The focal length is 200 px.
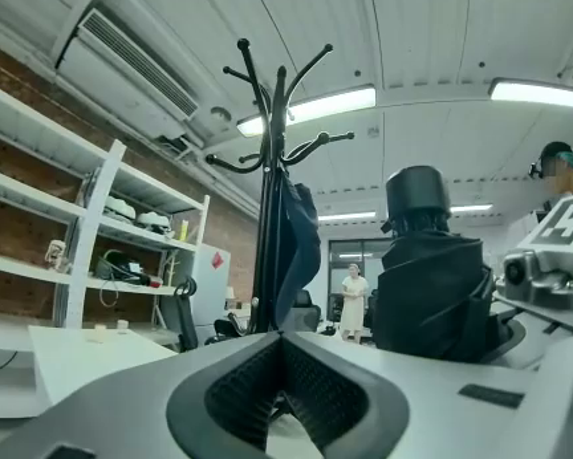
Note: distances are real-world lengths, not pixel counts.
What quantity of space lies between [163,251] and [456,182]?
14.335 ft

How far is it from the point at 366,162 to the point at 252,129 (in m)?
1.719

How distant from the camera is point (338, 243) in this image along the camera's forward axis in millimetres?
4959

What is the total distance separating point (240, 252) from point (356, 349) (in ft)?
11.381

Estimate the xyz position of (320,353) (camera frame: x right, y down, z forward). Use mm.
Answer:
(15, 54, 79)

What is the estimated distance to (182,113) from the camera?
1.592 metres

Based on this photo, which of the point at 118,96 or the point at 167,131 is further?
the point at 167,131

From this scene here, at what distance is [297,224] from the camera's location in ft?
1.074

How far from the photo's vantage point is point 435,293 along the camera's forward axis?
8.2cm

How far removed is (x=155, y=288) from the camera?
1.332 meters

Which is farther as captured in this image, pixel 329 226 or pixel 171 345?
pixel 329 226

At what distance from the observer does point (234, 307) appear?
299.3 cm

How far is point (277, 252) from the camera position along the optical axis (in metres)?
0.330

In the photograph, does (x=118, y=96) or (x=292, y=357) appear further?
(x=118, y=96)

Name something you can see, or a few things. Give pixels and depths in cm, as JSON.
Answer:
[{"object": "coat rack", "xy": [271, 169], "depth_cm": 38.1}]

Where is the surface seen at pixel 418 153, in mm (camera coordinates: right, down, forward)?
(1733, -1003, 2304)

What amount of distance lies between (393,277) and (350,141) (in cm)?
257.3

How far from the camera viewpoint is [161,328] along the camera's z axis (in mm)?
1640
